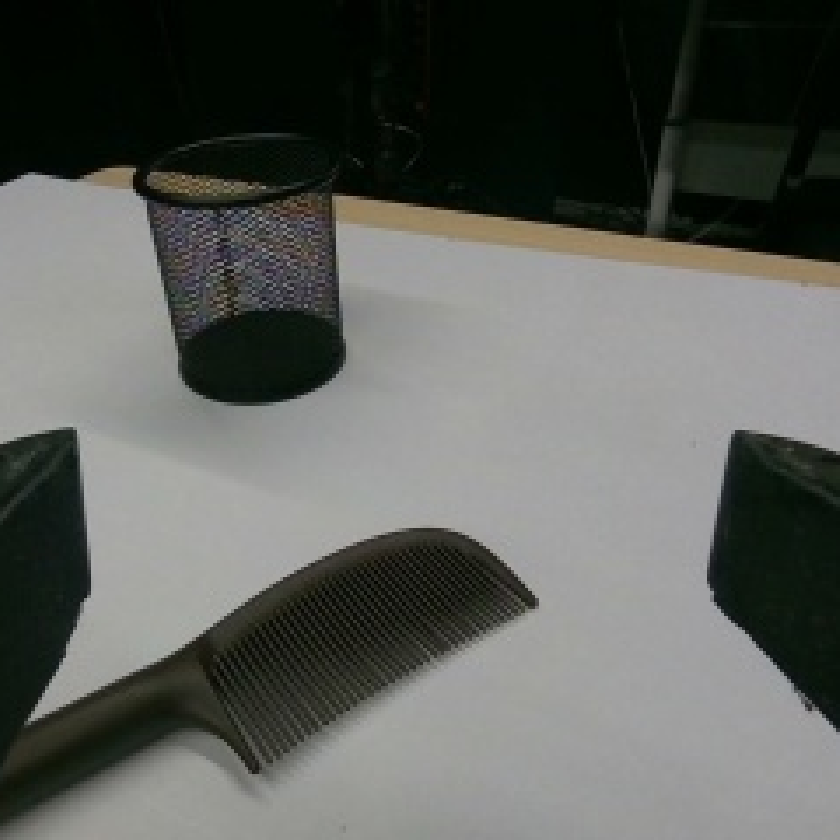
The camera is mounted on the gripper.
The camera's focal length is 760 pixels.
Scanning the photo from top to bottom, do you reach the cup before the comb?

Yes

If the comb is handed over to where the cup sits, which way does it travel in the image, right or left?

Left

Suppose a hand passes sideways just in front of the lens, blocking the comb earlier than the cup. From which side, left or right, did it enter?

Right

